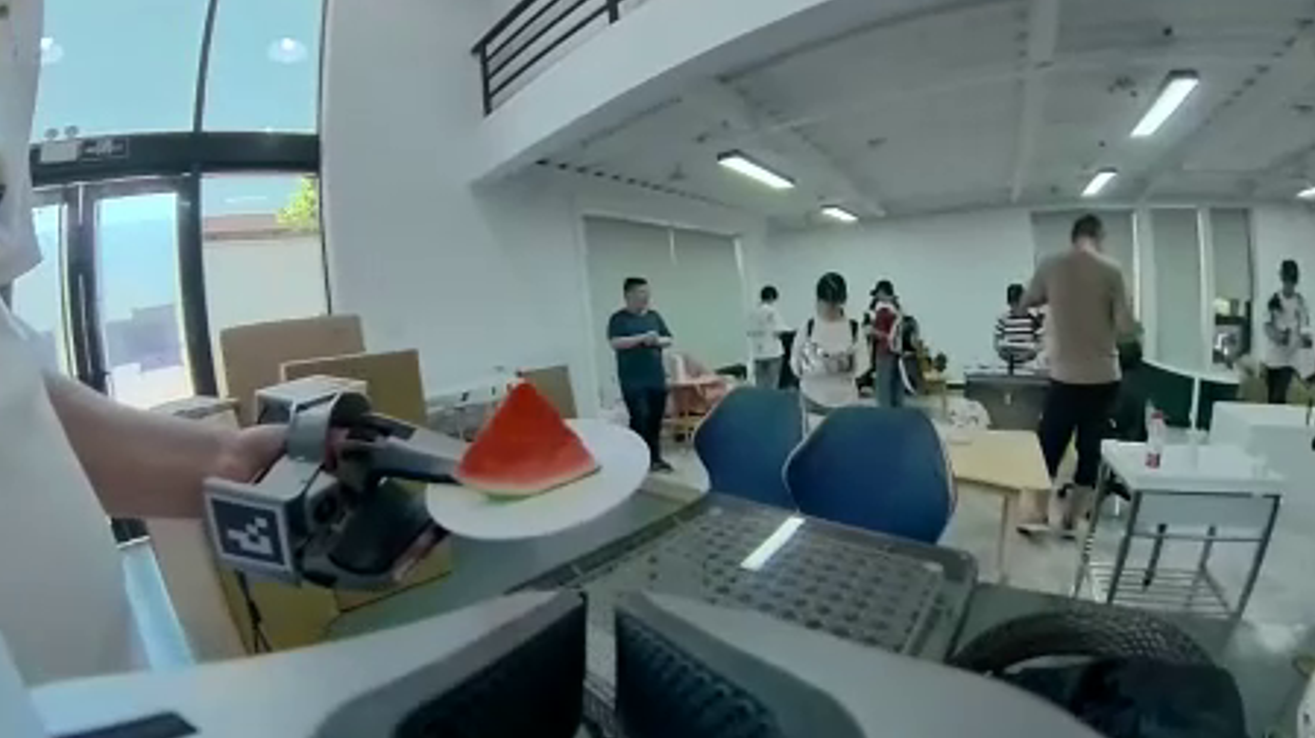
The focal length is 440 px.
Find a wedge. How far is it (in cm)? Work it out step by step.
Pixel: (528, 437)
Edge pixels: (491, 491), (561, 420)
Span in the image = √((561 - 491)² + (491 - 420)²) = 100 px
Physical span ≈ 6.3 cm
Distance from the camera = focal length × physical span / span in the image = 440 × 6.3 / 100 = 27.7 cm
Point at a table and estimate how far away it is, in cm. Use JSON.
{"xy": [801, 572], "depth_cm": 71.4}
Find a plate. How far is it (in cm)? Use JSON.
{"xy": [581, 487], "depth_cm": 27.5}
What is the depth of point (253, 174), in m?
2.561
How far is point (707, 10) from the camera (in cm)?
171.7
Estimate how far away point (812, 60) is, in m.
2.177
